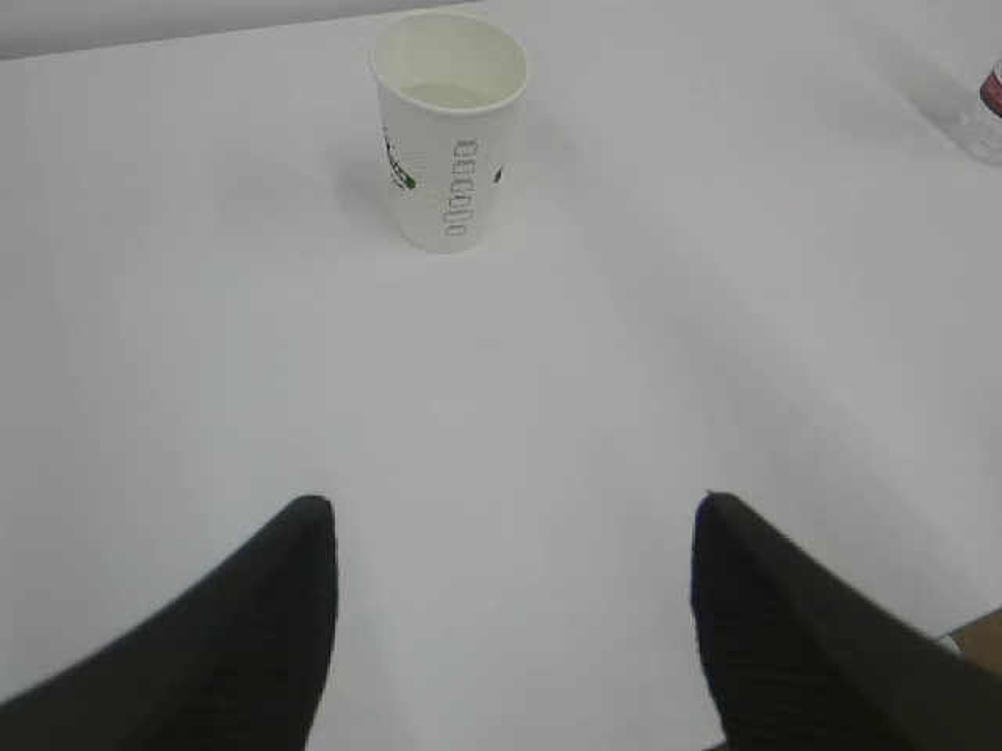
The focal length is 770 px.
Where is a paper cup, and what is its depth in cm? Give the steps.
Location: (450, 71)
Endpoints: (384, 132), (509, 132)
Size in the image = 509 - 384 = 125 px
Real size ≈ 6.8 cm
Distance from the camera = focal length · real size / size in the image = 770 · 6.8 / 125 = 41.9 cm
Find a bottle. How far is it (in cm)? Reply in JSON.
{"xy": [979, 129], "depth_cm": 57.8}
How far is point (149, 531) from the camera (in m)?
0.36
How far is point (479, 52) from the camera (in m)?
0.44
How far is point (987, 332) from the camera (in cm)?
48.0
